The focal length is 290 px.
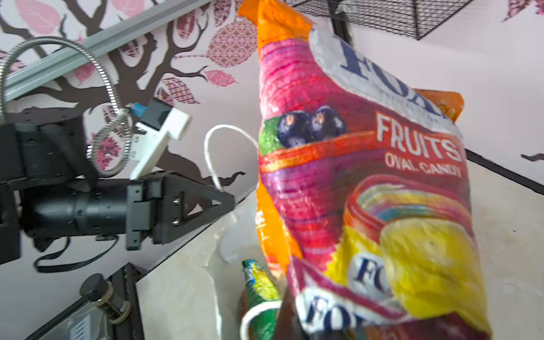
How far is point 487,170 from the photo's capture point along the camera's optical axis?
575 mm

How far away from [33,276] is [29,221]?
47.4cm

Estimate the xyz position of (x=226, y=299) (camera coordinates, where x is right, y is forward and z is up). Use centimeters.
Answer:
(-5.1, 39.1, -14.2)

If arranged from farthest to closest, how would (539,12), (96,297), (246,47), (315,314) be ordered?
(246,47) → (96,297) → (539,12) → (315,314)

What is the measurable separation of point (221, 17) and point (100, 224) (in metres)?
0.469

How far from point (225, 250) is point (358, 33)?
2.105 ft

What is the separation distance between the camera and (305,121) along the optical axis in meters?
0.098

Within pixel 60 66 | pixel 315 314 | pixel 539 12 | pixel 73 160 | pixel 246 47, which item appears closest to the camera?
pixel 315 314

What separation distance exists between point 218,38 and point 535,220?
70.7 cm

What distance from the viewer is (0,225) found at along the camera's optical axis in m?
0.303

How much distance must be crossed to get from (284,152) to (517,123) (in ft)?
2.092

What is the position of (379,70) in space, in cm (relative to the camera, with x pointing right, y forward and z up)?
(5.1, 12.8, 4.4)

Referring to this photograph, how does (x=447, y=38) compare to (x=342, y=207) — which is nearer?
(x=342, y=207)

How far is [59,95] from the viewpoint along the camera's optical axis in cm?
57.1

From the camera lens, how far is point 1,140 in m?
0.295

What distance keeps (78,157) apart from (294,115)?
11.79 inches

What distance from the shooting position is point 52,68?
1.718ft

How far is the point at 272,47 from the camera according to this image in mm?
108

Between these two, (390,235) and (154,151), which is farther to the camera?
(154,151)

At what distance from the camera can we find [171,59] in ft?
2.057

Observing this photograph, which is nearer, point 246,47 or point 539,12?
point 539,12

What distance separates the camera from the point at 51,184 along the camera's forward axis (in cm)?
33.5

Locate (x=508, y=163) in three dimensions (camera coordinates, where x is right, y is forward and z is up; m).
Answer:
(0.505, 0.570, 0.012)
